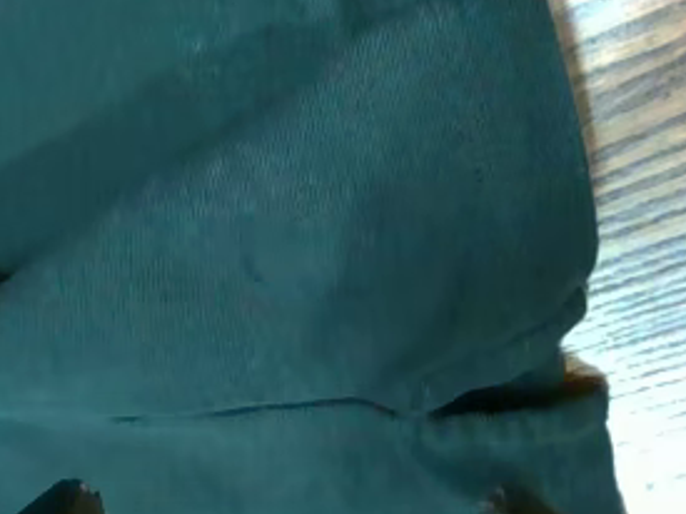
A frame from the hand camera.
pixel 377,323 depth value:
18.7 centimeters
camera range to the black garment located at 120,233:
19.3 centimeters
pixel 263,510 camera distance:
22.2 centimeters
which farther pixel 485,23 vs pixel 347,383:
Pixel 347,383
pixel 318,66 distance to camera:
17.2 centimeters
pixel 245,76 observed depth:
17.7 centimeters
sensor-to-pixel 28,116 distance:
19.5 centimeters
